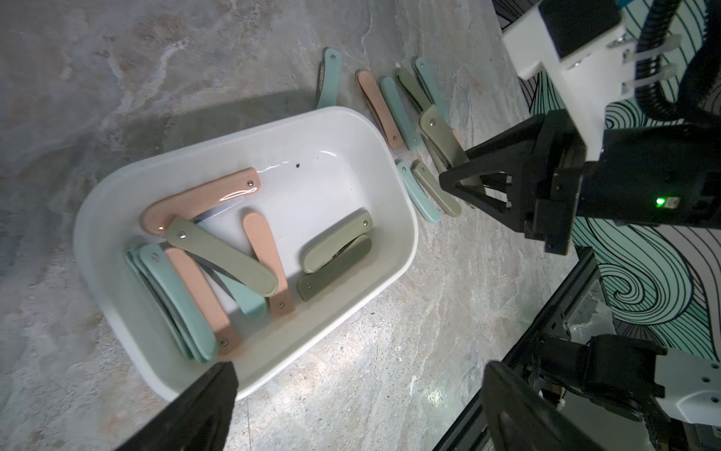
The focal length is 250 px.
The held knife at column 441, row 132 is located 21.7 centimetres from the end effector's fingertips.
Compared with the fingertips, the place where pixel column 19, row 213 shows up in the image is higher.
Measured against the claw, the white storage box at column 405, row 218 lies right.
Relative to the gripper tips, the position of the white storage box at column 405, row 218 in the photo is higher.
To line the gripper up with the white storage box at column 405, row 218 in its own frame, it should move 5.3 centimetres to the right and 2.4 centimetres down.
